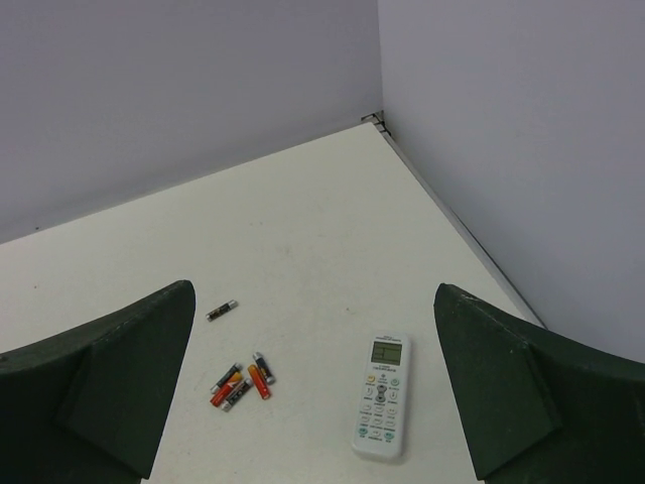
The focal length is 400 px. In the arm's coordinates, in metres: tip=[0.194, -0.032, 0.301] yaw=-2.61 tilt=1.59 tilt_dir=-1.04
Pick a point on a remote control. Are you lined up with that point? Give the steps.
Remote control: at (381, 408)
Spot straight below the gripper: (374, 468)
Error right in the image ≈ 0.013 m
Error up in the image ≈ 0.048 m
Image right, in the arm's axes = (cos(yaw), sin(yaw)) = (cos(-2.61), sin(-2.61)) = (-0.862, -0.507)
Image up, in the arm's axes = (-sin(yaw), cos(yaw)) = (0.507, -0.862)
Move = error right × image right + error up × image up = 0.013 × (-0.862, -0.507) + 0.048 × (0.507, -0.862) = (0.013, -0.048) m
New position = tip + move = (0.194, -0.032) + (0.013, -0.048) = (0.207, -0.080) m
Length of the move = √(0.013² + (-0.048)²) = 0.050 m
Lined up (within 0.02 m)? 0.050 ≥ 0.02, so no
